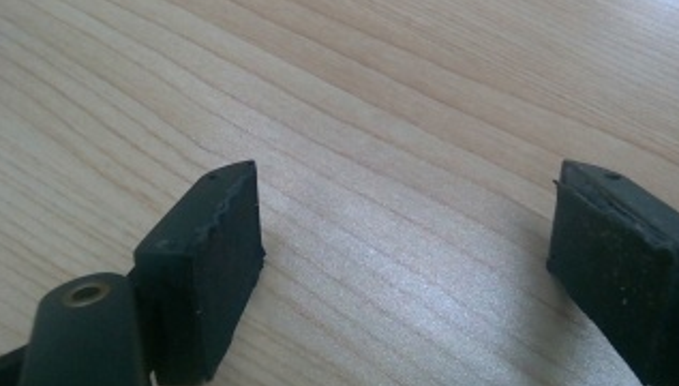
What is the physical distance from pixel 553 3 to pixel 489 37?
0.027m

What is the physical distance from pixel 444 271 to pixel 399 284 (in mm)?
11

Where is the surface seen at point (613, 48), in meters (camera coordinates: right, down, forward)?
(0.082, -0.043, 0.132)

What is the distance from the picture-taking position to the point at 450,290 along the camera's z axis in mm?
104

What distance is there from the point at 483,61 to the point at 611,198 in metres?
0.070

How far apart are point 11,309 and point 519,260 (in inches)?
4.52

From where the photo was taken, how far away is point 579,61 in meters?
0.130

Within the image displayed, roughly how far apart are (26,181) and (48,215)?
0.50 inches

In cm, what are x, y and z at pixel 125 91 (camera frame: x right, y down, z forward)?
(-6.1, -2.9, 13.4)

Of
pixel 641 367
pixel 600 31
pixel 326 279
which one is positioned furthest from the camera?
pixel 600 31

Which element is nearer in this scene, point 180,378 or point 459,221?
point 180,378

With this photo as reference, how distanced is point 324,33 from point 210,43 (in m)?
0.034

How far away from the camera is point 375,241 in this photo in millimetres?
111

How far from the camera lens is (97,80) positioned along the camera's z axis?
0.137 meters

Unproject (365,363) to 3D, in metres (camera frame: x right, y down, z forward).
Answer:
(0.006, 0.036, 0.099)

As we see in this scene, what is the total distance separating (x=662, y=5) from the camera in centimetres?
13.8

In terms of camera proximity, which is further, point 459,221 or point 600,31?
point 600,31

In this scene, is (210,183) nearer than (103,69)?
Yes

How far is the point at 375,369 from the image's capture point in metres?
0.099

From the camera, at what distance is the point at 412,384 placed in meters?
0.097

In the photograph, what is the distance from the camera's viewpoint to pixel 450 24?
139mm

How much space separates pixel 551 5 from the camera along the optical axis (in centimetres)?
14.1

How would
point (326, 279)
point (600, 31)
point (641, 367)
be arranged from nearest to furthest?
point (641, 367)
point (326, 279)
point (600, 31)
